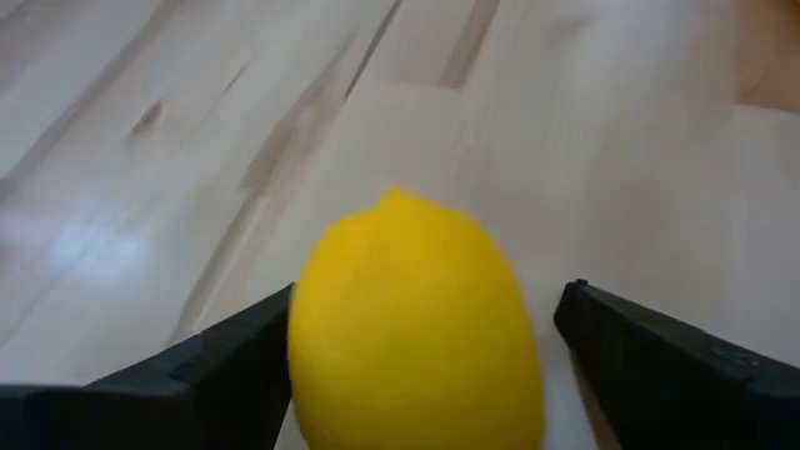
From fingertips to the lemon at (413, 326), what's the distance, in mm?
40
